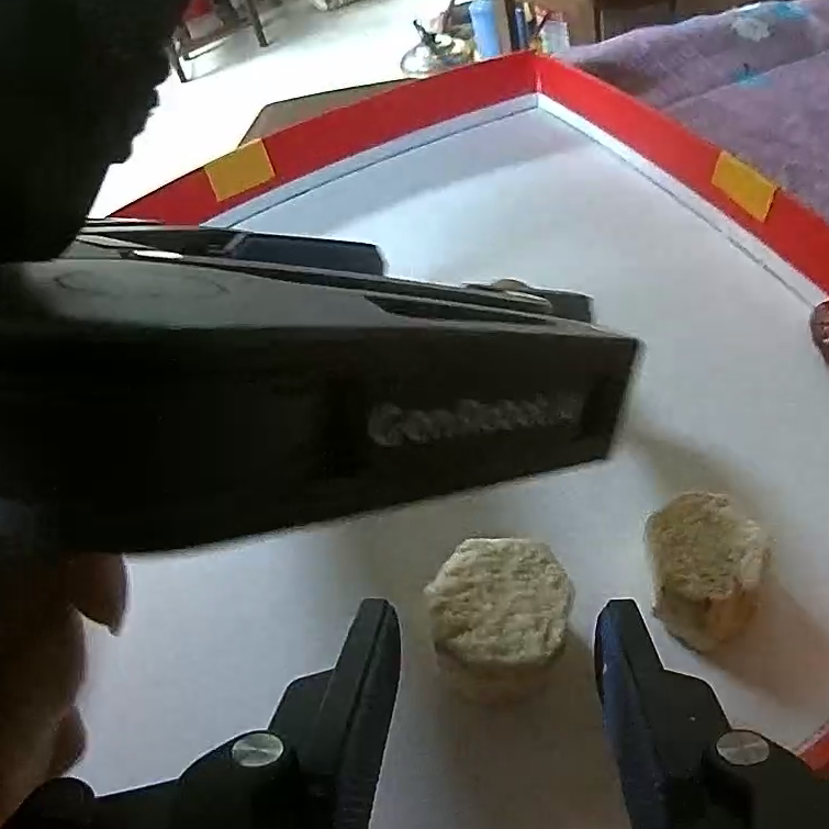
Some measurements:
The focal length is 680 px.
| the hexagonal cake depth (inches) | 4.5 |
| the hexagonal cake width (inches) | 1.0 |
